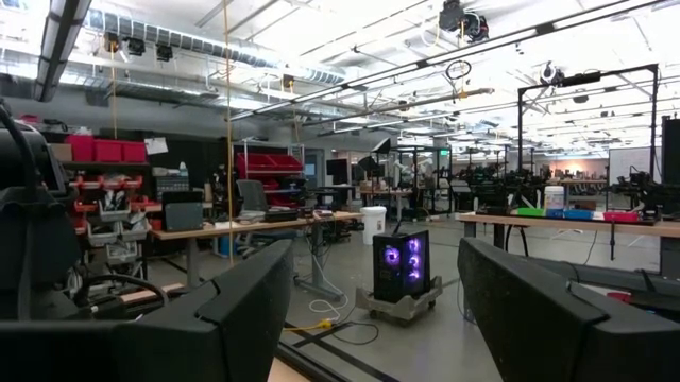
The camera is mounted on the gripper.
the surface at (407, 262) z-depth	2.4 m
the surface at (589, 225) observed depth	1.5 m
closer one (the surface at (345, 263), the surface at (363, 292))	the surface at (363, 292)
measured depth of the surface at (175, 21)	3.1 m
